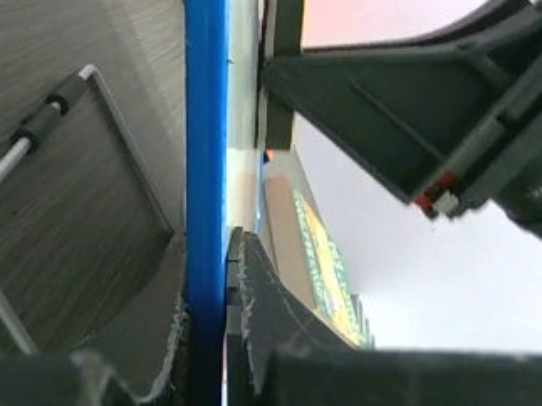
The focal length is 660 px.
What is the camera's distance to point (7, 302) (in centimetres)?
21.0

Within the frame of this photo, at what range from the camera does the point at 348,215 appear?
0.932 metres

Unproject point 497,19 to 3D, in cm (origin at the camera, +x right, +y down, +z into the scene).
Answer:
(10.2, -8.3, 29.9)

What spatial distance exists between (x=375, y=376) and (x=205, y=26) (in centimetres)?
6.1

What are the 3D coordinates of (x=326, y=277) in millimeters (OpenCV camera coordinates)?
(51, 69, 630)

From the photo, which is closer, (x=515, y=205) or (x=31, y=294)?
(x=31, y=294)

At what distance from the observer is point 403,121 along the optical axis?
0.886 ft

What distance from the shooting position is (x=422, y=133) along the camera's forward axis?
27.1 cm

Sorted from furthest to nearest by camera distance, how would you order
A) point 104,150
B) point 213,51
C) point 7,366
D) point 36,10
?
point 104,150
point 36,10
point 213,51
point 7,366

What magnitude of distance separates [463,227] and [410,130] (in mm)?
691

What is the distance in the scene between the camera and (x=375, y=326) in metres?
1.002

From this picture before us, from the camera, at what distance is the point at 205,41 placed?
0.085m

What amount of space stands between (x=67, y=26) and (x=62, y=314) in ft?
0.476

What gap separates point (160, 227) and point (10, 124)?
0.123 meters

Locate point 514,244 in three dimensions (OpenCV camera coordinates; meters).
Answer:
(0.332, 0.055, 0.928)

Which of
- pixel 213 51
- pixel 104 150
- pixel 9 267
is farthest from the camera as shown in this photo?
pixel 104 150

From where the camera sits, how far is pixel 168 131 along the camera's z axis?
1.322 feet

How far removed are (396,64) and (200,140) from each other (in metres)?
0.189

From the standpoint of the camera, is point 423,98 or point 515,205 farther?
point 515,205

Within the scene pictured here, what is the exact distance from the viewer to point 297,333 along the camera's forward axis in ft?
0.298

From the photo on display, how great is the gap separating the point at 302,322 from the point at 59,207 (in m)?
0.184

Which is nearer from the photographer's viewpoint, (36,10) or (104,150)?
(36,10)

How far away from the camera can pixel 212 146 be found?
0.092 metres
